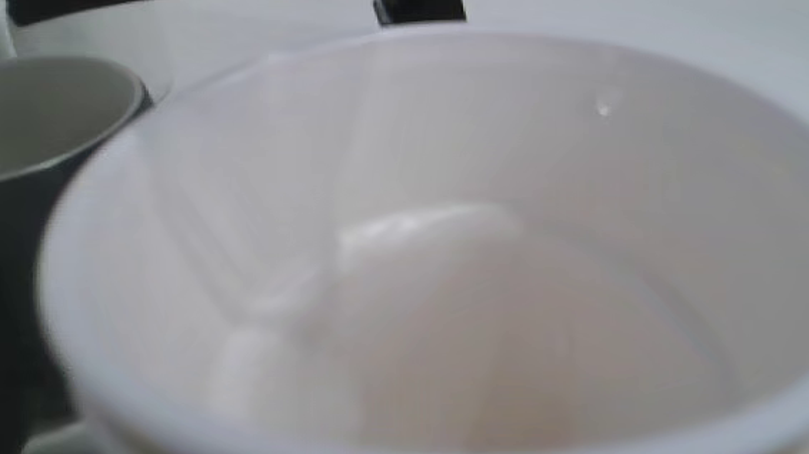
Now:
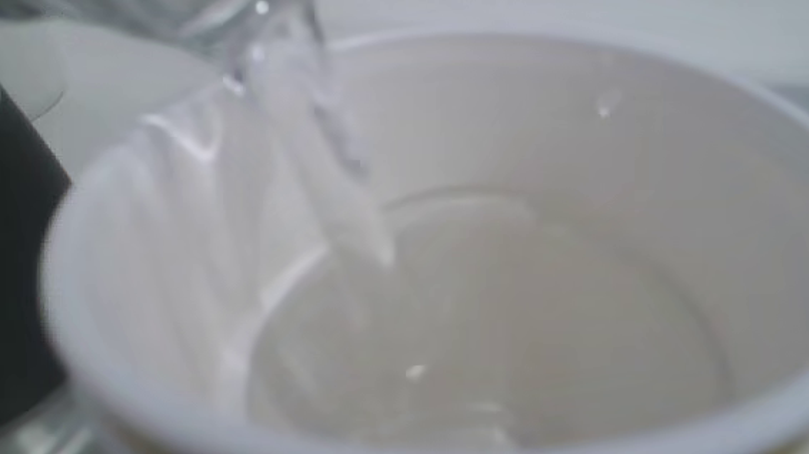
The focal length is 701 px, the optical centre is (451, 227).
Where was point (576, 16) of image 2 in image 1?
[672, 56]
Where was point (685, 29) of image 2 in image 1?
[785, 78]
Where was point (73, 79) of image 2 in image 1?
[181, 75]
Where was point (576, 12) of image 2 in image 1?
[673, 51]
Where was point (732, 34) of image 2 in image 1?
out of view
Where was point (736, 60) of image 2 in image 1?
out of view
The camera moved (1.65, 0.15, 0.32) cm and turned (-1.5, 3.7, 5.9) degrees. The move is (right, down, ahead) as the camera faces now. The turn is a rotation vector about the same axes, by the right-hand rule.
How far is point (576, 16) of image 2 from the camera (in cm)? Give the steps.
In image 1: (672, 56)
Lens distortion: small
With the camera's turn undone = (672, 56) rotated by (1.5, -3.7, -5.9) degrees = (605, 20)
Shift in x = 605 − 576 = 29 px
Pixels from centre = 605 − 451 = 154 px
Depth = (focal length × move right − pixels from centre × move ahead) / shift = (701 × 1.65 − 154 × 0.32) / 29 = (1156.65 − 49.28) / 29 = 1107.37 / 29 = 38.2 cm
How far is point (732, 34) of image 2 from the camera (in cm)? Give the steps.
In image 1: out of view, so can't triangulate
Depth by eye ≈ 36.3 cm
